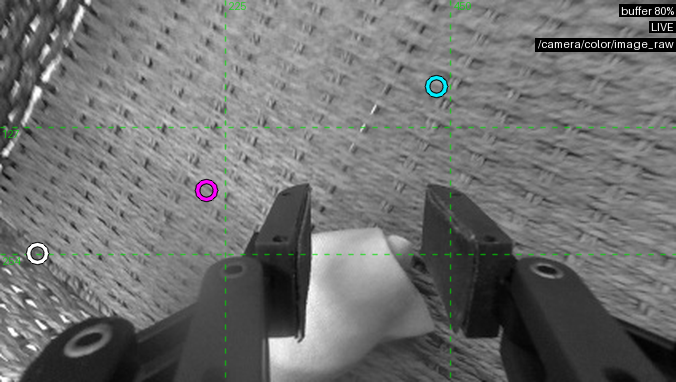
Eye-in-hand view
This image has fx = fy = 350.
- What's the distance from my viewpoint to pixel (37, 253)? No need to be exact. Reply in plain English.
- It's 20 centimeters away.
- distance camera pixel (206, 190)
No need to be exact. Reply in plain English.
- Roughly 18 centimeters from the viewpoint.
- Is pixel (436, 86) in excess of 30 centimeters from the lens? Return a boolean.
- false
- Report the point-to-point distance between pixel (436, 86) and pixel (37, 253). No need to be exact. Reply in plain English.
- It's about 24 centimeters.
